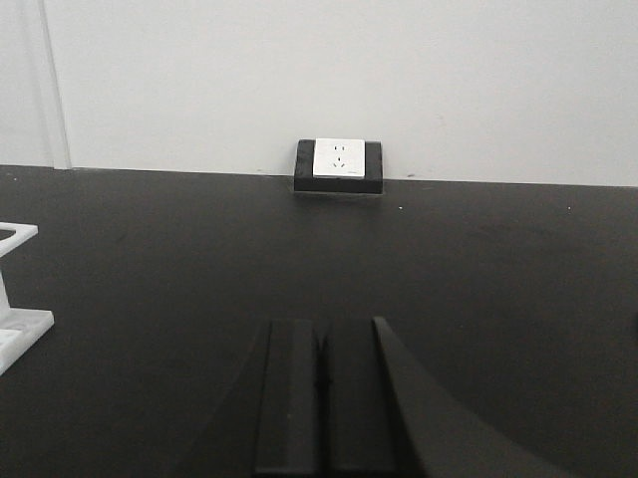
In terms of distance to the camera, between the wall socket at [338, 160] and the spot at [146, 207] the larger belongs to the wall socket at [338, 160].
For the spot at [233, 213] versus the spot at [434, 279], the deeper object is the spot at [233, 213].
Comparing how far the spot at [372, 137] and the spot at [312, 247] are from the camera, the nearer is the spot at [312, 247].
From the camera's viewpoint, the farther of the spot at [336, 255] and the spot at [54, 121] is the spot at [54, 121].
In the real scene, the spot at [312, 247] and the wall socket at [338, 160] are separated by 26.1 centimetres, point to point.
